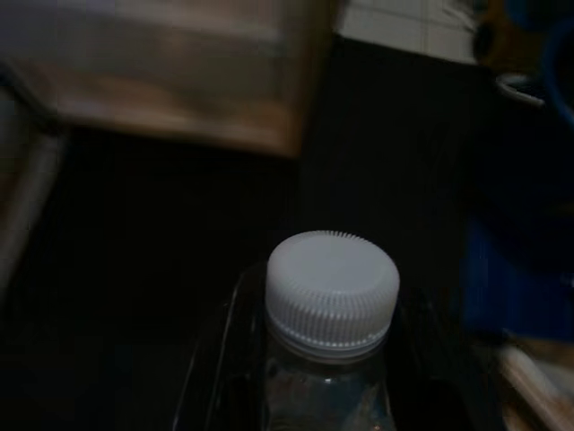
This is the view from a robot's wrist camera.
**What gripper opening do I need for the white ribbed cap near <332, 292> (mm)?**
roughly 26 mm

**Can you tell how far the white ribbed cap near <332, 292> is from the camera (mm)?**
About 67 mm from the camera.

